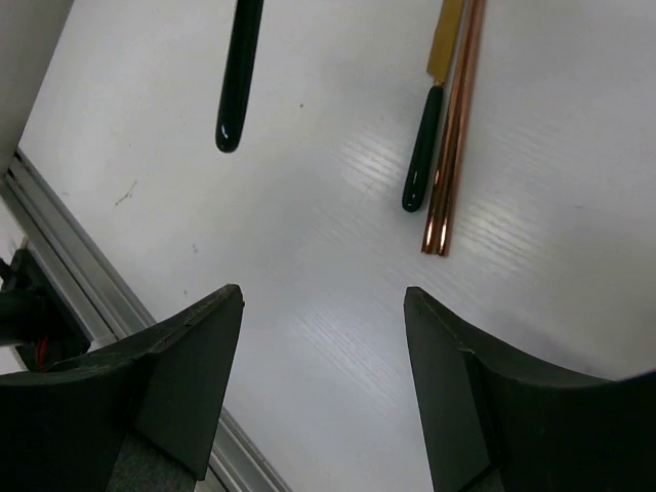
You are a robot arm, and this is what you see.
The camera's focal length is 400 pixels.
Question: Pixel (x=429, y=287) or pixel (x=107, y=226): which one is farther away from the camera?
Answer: Pixel (x=107, y=226)

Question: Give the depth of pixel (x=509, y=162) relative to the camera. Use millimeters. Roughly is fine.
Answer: About 235 mm

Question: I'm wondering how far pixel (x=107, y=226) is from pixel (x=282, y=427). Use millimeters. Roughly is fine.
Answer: About 295 mm

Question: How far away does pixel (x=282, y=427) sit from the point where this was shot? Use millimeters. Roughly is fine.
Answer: About 297 mm

